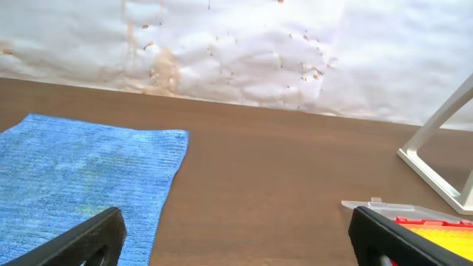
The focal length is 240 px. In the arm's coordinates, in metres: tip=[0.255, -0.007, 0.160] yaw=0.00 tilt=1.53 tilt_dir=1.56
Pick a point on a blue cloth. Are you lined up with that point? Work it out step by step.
Blue cloth: pixel (81, 167)
Going straight down, the gripper lands: below the image
Offset right in the image: about -0.207 m
Offset up in the image: about 0.197 m
Image right, in the arm's axes = (cos(yaw), sin(yaw)) = (cos(0.00), sin(0.00)) = (1.000, 0.000)
Image up, in the arm's axes = (-sin(yaw), cos(yaw)) = (0.000, 1.000)
Move = offset right * image right + offset up * image up = -0.207 * (1.000, 0.000) + 0.197 * (0.000, 1.000) = (-0.207, 0.197) m
Target = tip + move = (0.255, -0.007) + (-0.207, 0.197) = (0.048, 0.190) m
Length of the move = sqrt((-0.207)^2 + 0.197^2) = 0.286 m
Lined up (within 0.02 m)? 0.286 >= 0.02, so no
